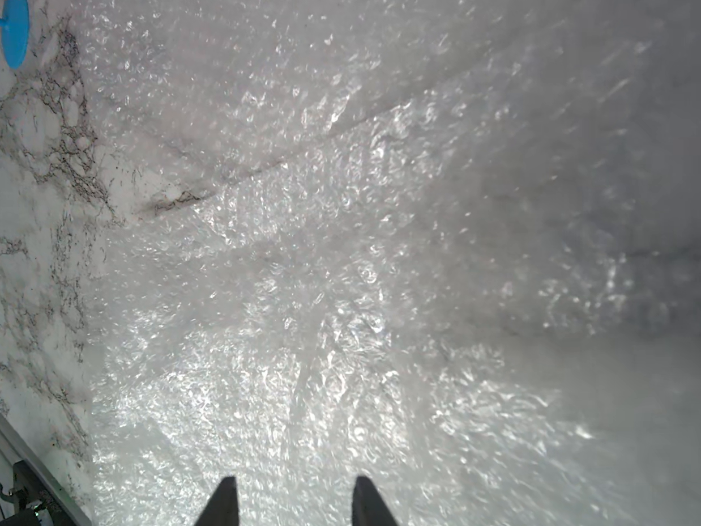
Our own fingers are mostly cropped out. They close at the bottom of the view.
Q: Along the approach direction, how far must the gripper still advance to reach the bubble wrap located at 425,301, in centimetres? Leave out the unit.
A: 8.3
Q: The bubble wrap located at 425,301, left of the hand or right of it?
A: right
